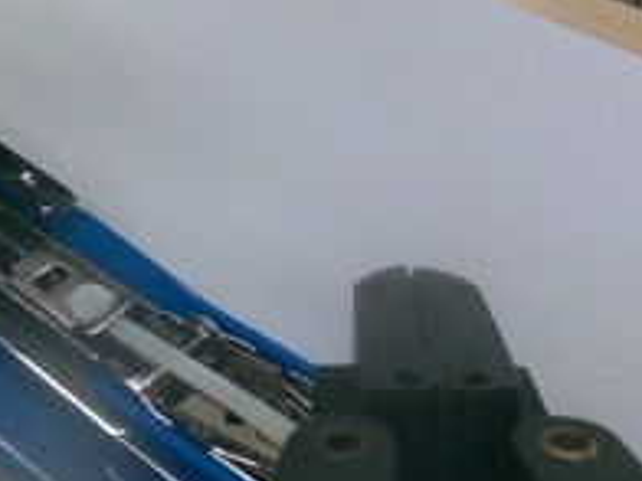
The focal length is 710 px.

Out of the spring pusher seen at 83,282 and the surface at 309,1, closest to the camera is the spring pusher seen at 83,282.
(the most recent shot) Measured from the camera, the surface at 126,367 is 0.12 m away.
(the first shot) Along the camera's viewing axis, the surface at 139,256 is 0.16 m out.
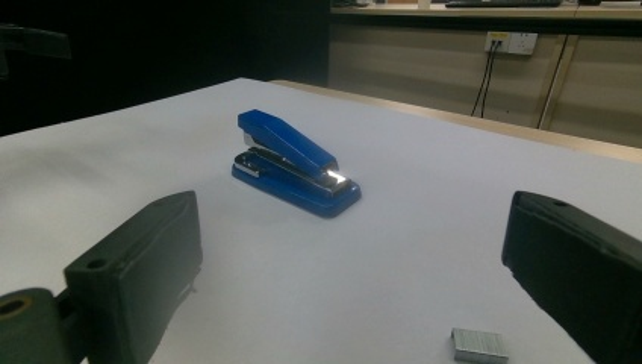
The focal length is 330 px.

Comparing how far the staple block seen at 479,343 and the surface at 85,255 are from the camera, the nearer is the surface at 85,255.
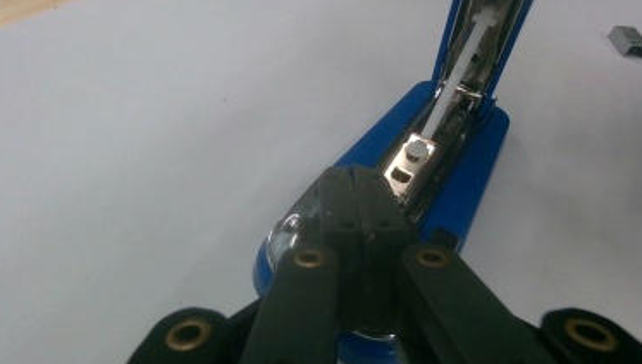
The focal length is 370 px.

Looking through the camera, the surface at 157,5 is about 0.24 m away.
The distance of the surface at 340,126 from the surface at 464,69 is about 0.06 m.
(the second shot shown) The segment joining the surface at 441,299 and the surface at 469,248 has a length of 0.06 m.
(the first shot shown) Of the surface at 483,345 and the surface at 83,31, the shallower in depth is the surface at 483,345.
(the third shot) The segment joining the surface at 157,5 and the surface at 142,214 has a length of 0.16 m.
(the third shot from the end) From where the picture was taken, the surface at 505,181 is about 0.22 m away.
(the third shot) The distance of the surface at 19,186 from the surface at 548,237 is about 0.21 m.
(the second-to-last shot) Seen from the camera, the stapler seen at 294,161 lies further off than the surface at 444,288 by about 0.08 m.
